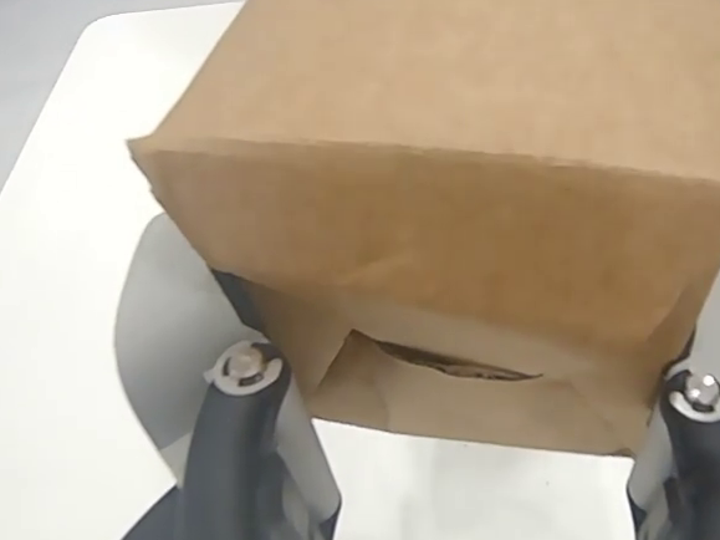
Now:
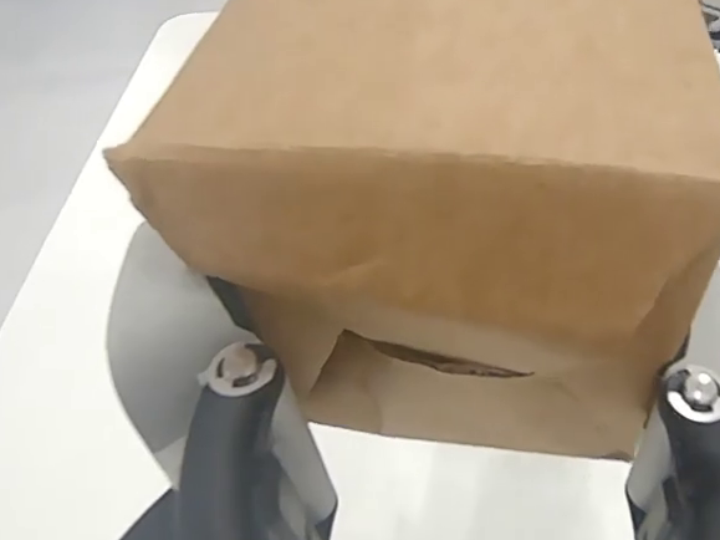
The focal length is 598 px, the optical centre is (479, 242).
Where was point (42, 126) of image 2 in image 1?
out of view
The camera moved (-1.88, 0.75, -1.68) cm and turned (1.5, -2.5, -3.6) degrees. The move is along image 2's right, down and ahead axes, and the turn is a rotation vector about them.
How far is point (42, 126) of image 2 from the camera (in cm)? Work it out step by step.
In image 1: out of view, so can't triangulate
Depth: about 157.0 cm
